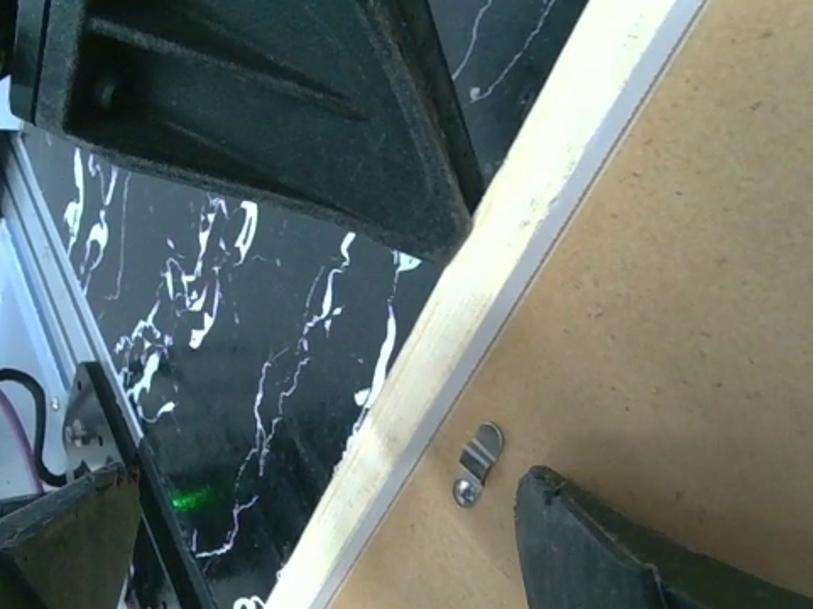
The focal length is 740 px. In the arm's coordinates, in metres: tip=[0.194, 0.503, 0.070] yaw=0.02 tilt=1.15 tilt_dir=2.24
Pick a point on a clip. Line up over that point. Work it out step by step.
Clip: at (477, 462)
Going straight down, the gripper lands at: (451, 462)
Gap right in the picture ≈ 0.008 m
Gap up in the picture ≈ 0.002 m
Picture right, in the arm's axes = (cos(yaw), sin(yaw)) = (cos(0.02), sin(0.02)) = (1.000, 0.020)
Picture up, in the arm's axes = (-sin(yaw), cos(yaw)) = (-0.020, 1.000)
Move = gap right × picture right + gap up × picture up = 0.008 × (1.000, 0.020) + 0.002 × (-0.020, 1.000) = (0.008, 0.002) m
Goal = tip + move = (0.194, 0.503) + (0.008, 0.002) = (0.202, 0.505) m
Distance to move = √(0.008² + 0.002²) = 0.008 m
Already lined up (within 0.02 m)? 0.008 < 0.02, so yes
